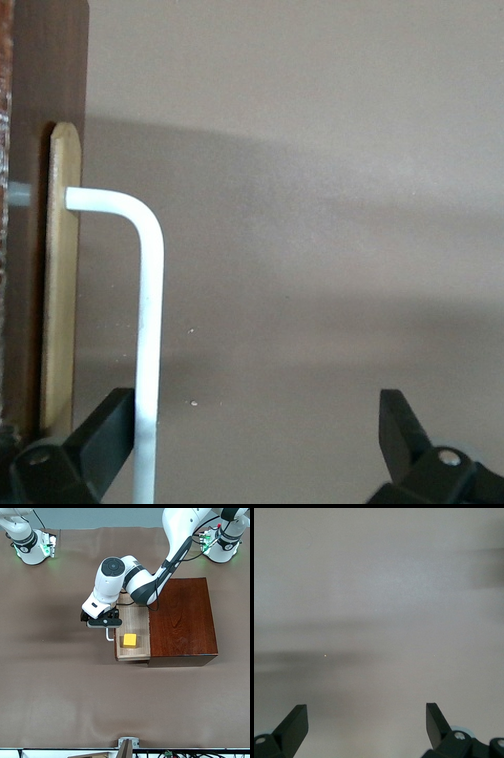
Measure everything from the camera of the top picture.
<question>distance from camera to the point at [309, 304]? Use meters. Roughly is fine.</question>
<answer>about 0.32 m</answer>
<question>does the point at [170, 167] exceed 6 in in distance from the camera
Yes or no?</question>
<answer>yes</answer>
